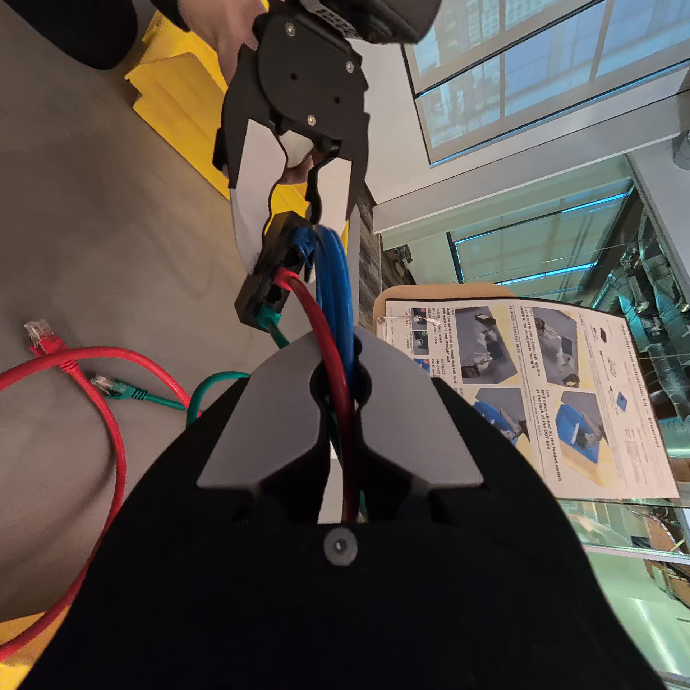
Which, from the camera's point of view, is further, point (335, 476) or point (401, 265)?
point (401, 265)

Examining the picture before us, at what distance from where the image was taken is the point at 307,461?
0.069 metres

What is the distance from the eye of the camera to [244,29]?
0.183m

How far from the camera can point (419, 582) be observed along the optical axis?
0.046m

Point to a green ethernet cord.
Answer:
(274, 328)

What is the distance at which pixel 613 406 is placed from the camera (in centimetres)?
42.9

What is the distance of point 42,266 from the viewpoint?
0.214 m

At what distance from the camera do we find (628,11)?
2.063 meters

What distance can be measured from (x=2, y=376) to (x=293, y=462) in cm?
21.2

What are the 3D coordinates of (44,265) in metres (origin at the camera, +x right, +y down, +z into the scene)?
(-0.223, -0.059, 0.215)

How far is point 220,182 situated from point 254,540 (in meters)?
0.413

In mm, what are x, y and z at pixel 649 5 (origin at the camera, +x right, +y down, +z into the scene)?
(2136, -2386, 2032)

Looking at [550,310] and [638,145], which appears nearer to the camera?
[550,310]

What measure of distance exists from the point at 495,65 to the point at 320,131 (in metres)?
3.284

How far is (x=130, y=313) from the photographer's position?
0.866 ft

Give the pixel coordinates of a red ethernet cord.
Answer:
(325,328)

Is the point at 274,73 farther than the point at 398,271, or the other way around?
the point at 398,271

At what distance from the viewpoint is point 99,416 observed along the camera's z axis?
23.2 centimetres

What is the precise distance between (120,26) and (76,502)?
42.3 cm
